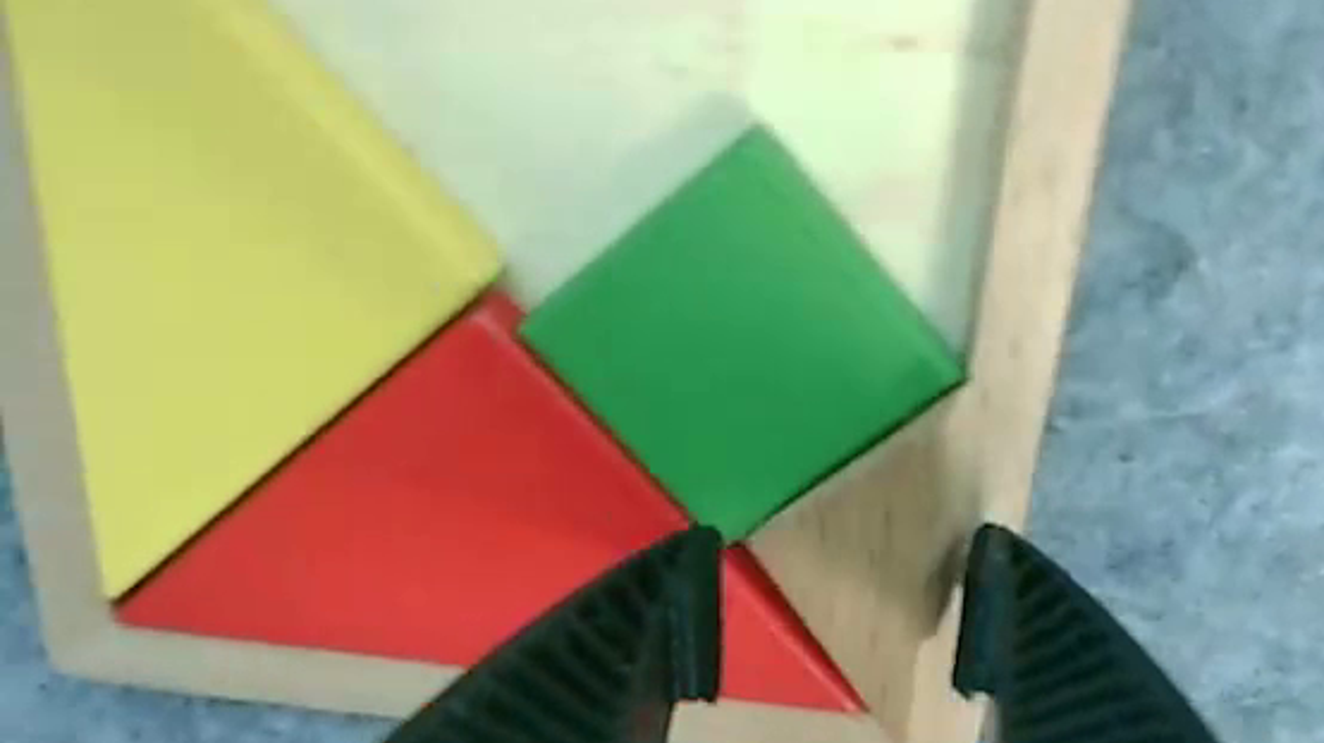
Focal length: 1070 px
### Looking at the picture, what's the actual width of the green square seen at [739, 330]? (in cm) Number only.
3.5

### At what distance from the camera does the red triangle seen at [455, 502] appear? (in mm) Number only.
126

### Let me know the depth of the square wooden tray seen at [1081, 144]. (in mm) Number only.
109

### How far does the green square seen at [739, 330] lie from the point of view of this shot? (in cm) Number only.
11.5

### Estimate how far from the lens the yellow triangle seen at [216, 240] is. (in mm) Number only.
115

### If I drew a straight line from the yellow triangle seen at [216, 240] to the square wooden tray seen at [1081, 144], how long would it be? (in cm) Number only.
9.1

